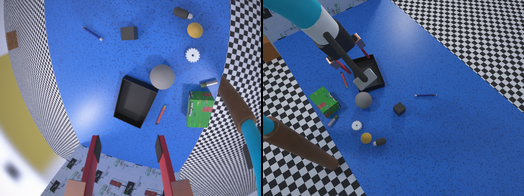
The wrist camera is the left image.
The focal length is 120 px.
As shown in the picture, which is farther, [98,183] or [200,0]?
[98,183]

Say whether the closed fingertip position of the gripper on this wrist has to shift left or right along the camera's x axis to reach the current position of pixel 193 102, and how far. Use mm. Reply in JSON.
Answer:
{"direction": "right", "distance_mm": 172}

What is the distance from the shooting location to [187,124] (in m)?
0.335

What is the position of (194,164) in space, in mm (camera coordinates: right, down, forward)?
(1187, 1240, 1804)

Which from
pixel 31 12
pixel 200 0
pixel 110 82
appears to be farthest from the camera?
pixel 31 12

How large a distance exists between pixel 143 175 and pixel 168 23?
2.300ft

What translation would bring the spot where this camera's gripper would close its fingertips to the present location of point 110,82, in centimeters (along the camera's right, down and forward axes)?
(-6.8, -10.1, 28.9)

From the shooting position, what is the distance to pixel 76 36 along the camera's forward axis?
0.363m

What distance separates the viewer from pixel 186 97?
1.142 ft

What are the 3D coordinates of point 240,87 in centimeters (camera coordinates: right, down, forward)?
(121.9, -11.5, 95.2)

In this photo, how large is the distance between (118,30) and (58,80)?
0.388 metres

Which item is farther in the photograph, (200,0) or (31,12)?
(31,12)

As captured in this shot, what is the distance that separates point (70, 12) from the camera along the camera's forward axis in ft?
1.054

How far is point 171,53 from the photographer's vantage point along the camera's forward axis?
300mm

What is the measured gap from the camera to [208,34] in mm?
236

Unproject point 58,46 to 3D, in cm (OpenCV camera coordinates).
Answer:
(-30.2, -21.4, 41.3)

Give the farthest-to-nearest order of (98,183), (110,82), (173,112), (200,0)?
(98,183) → (110,82) → (173,112) → (200,0)

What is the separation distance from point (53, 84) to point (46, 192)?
6.553ft

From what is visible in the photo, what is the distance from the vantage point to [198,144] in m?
1.529

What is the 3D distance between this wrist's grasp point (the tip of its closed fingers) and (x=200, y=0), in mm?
348

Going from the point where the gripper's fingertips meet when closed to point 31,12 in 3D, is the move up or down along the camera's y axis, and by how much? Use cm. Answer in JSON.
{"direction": "up", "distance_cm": 163.0}

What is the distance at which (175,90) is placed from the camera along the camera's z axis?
13.80 inches

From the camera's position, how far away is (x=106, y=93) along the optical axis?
1.464ft

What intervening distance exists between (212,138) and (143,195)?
1.441 m

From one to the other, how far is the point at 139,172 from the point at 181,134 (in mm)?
363

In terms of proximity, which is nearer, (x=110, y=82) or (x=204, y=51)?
(x=204, y=51)

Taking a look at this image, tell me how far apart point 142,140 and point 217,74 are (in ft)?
1.307
